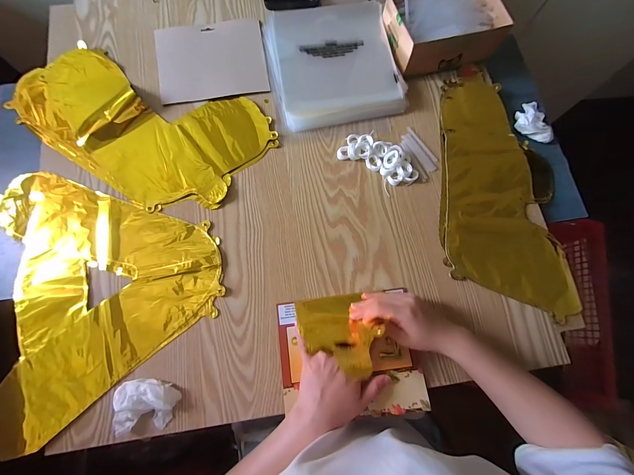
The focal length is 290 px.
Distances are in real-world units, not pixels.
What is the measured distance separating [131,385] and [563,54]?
5.877 feet

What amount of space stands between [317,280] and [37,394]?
412 mm

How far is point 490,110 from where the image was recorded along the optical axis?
0.536 meters

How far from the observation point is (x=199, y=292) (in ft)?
1.394

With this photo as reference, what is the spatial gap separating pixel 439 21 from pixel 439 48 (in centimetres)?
4.1

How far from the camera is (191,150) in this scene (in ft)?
1.592

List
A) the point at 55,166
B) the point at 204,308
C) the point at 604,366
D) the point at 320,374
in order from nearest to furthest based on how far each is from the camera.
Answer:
the point at 320,374, the point at 204,308, the point at 55,166, the point at 604,366

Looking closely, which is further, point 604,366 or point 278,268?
point 604,366

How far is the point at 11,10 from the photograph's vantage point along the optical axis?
736 mm

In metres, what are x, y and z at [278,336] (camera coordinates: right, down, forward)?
(-0.056, 0.143, 0.413)

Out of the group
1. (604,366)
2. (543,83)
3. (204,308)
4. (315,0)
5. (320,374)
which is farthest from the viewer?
(543,83)

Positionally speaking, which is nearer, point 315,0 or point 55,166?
point 55,166

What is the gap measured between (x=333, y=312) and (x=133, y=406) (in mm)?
282

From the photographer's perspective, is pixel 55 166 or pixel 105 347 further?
pixel 55 166

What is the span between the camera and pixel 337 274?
0.440 m

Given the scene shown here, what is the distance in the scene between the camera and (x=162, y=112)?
0.506 m

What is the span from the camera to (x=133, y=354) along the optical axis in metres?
0.402

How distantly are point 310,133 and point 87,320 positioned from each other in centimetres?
45.2

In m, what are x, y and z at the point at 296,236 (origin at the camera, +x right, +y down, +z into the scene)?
(-0.033, -0.001, 0.453)

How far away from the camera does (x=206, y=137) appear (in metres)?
0.494

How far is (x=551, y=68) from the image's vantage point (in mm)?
1250

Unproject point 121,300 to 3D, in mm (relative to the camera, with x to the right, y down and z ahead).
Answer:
(-286, 92, 415)

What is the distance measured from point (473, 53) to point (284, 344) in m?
0.595
